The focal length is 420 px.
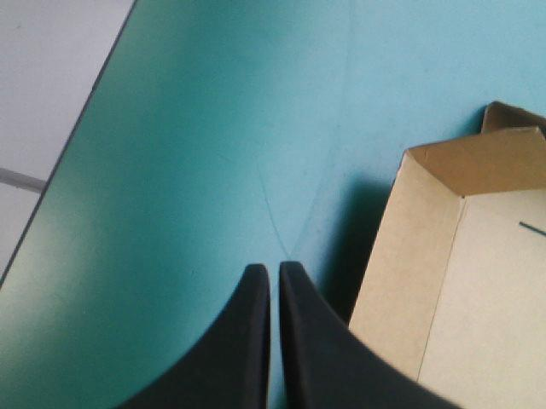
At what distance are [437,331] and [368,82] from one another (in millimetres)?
223

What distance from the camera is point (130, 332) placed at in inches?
11.82

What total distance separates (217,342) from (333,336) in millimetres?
21

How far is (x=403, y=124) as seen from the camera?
0.38 m

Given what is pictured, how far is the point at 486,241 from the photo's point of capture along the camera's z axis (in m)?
0.38

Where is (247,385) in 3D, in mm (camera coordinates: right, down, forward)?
(-3, 30, 64)

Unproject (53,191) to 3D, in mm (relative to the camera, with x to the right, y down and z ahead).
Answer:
(-156, 6, 308)

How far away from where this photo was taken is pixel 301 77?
0.37 meters

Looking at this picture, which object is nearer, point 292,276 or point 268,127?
point 292,276

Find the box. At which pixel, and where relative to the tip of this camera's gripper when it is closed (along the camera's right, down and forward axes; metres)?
[461,248], offset (0.166, 0.025, 0.252)

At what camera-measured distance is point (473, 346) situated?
0.36 meters

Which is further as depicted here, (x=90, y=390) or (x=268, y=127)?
(x=268, y=127)

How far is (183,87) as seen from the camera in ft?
1.12

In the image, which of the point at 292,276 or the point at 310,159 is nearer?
the point at 292,276

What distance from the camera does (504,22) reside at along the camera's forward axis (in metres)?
0.43

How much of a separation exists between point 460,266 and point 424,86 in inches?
6.55

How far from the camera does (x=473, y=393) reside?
0.35 m

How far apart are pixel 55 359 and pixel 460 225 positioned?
33.5cm
